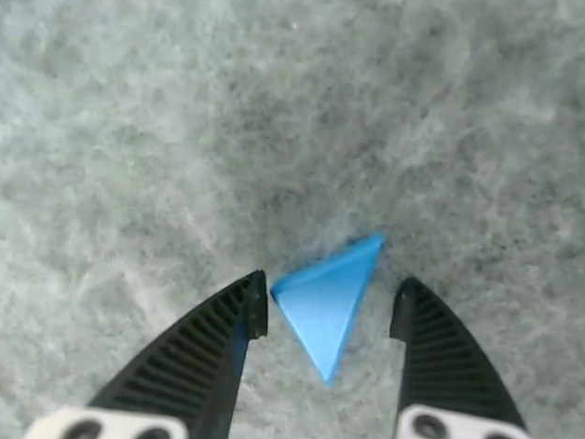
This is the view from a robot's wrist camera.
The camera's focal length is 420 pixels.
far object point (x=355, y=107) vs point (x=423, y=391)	Point (x=355, y=107)
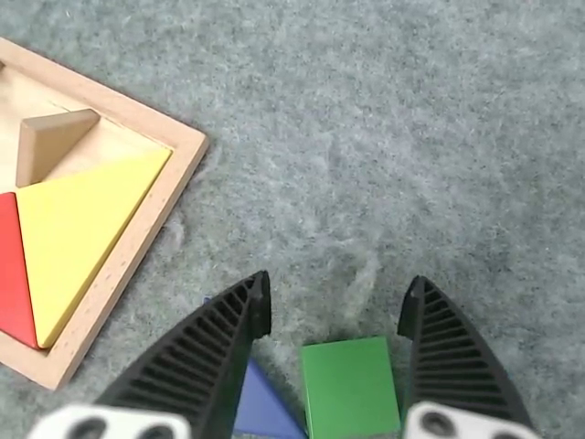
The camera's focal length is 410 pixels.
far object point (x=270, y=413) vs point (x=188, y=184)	Point (x=188, y=184)
